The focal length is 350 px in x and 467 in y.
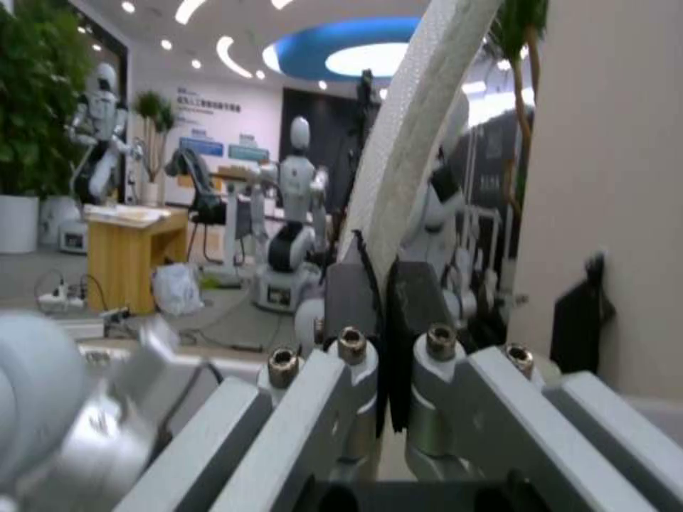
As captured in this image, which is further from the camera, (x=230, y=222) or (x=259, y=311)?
(x=230, y=222)

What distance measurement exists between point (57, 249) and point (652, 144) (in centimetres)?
365.6

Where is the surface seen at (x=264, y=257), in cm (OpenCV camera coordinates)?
(-51.7, -0.1, 231.6)

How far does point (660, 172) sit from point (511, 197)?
1021 millimetres

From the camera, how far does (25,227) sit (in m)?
2.53

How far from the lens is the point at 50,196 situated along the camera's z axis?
271.0 cm

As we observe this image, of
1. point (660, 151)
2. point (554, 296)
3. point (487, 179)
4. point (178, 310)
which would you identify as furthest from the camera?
point (487, 179)

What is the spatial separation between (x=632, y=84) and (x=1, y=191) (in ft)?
12.05

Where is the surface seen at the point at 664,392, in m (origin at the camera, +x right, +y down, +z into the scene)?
(1.029, 0.324, 1.098)

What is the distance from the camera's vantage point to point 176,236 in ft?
7.53

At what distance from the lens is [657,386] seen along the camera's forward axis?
1.13 meters

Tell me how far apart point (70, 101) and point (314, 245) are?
2.18 meters

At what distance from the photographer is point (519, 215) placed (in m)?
2.10

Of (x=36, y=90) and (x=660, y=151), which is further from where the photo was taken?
(x=36, y=90)

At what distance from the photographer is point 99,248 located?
6.199ft

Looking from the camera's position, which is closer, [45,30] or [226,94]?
[45,30]

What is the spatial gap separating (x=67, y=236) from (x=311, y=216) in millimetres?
1992

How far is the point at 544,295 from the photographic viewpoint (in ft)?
5.61

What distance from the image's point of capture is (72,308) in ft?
6.03

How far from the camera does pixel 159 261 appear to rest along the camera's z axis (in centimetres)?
210.3

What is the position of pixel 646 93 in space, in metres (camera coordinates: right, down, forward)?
(1.076, -0.435, 1.216)

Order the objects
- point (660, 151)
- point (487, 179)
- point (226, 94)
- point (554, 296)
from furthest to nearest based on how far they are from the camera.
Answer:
point (226, 94), point (487, 179), point (554, 296), point (660, 151)

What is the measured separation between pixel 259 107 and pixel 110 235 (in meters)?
4.18
